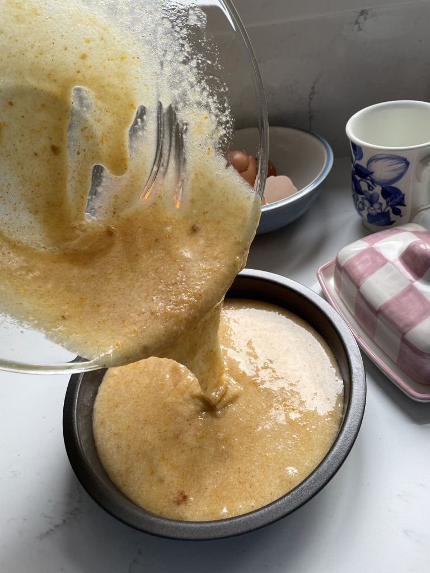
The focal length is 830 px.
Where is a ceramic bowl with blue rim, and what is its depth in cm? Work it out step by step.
Position in the image: (291, 164)
Opposite edges: (288, 127), (293, 220)
Span in pixels = sqrt((293 - 288)^2 + (220 - 127)^2) = 93 px
Physical span ≈ 9.3 cm
Depth = focal length * physical span / span in pixels = 830 * 9.3 / 93 = 83.0 cm
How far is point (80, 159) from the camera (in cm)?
56.7
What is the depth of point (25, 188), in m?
0.551
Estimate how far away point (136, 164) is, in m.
0.578
